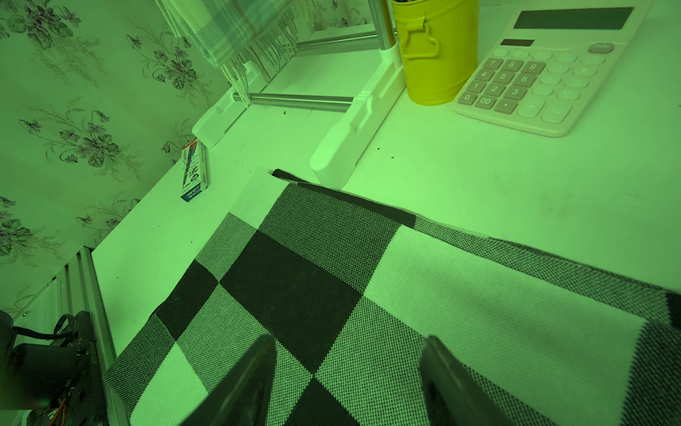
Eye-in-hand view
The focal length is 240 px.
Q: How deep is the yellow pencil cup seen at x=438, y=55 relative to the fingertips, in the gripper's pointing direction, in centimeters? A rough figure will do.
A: 25 cm.
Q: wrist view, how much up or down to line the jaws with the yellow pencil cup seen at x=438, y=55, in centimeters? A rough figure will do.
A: Up by 11 cm.
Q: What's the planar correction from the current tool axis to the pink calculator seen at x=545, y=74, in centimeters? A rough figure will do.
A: Right by 21 cm, up by 10 cm.
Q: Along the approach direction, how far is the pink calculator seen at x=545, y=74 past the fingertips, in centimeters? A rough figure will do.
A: 22 cm.
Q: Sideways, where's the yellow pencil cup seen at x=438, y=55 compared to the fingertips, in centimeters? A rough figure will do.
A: Right by 10 cm.
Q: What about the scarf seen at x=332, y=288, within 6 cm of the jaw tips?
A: No.
